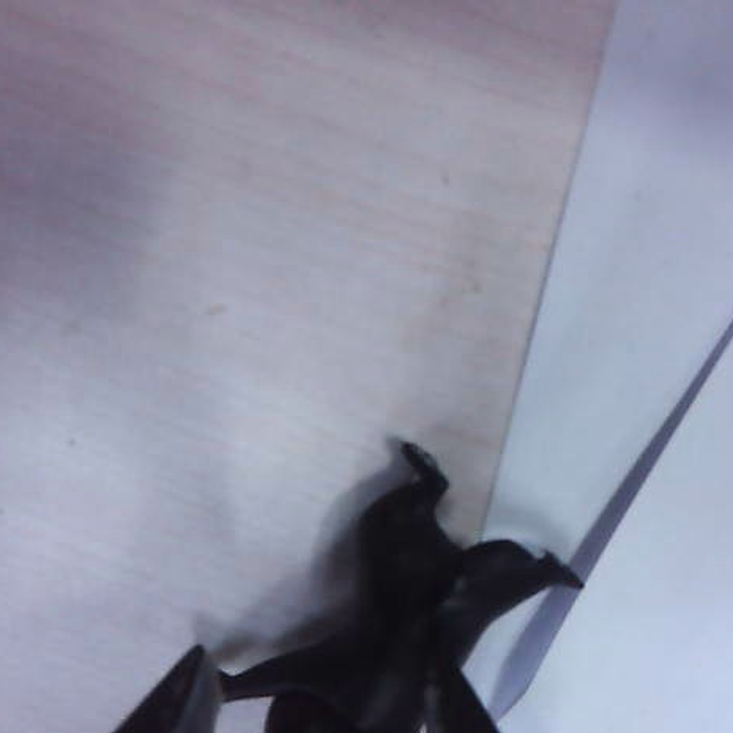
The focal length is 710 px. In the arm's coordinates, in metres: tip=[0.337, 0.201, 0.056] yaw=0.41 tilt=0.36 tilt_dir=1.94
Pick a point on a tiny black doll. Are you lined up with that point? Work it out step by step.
Tiny black doll: pixel (402, 599)
Spot straight below the gripper: (341, 572)
Error right in the picture ≈ 0.010 m
Error up in the picture ≈ 0.000 m
Picture right, in the arm's axes = (cos(yaw), sin(yaw)) = (cos(0.41), sin(0.41)) = (0.917, 0.399)
Picture up, in the arm's axes = (-sin(yaw), cos(yaw)) = (-0.399, 0.917)
Move = error right × picture right + error up × picture up = 0.010 × (0.917, 0.399) + 0.000 × (-0.399, 0.917) = (0.009, 0.004) m
Goal = tip + move = (0.337, 0.201) + (0.009, 0.004) = (0.346, 0.205) m
Length of the move = √(0.009² + 0.004²) = 0.010 m
Lined up (within 0.02 m)? 0.010 < 0.02, so yes
